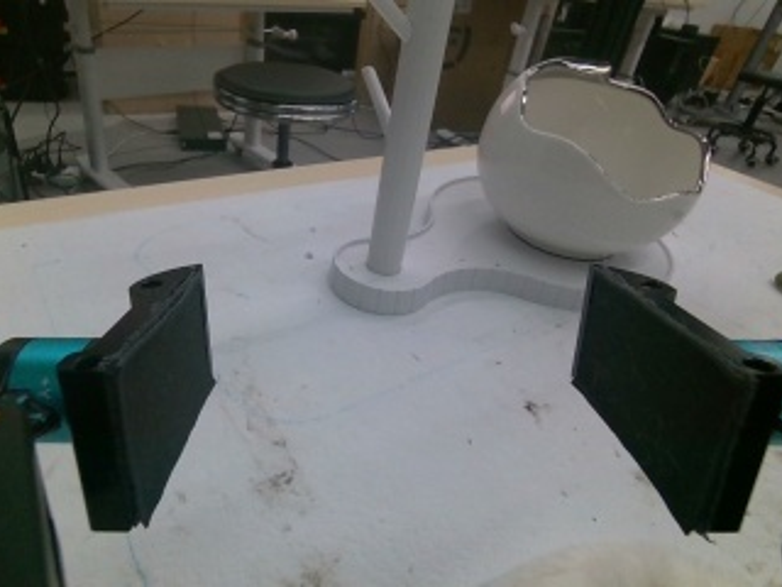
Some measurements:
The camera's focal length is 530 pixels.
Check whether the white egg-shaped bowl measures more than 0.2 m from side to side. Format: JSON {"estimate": false}
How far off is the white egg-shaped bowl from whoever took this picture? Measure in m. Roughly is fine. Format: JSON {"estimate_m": 0.28}
